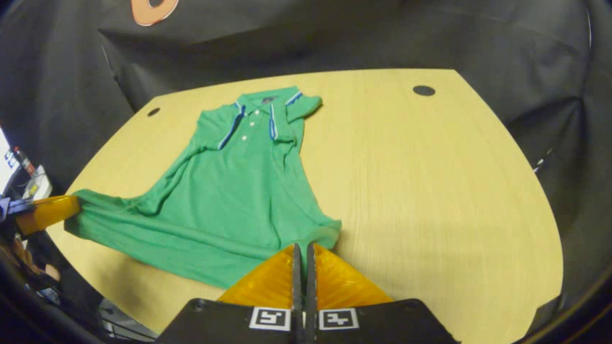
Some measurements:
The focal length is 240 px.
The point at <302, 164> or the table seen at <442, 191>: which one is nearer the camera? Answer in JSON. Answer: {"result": "table seen at <442, 191>"}
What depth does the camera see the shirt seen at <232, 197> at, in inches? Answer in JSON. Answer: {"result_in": 13.1}
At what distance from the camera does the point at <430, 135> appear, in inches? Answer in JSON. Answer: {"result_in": 14.0}
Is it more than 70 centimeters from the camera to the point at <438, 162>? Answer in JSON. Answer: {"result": false}
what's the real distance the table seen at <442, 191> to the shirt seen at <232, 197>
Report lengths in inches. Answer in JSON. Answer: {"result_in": 11.9}
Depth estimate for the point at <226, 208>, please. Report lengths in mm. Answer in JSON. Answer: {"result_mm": 320}
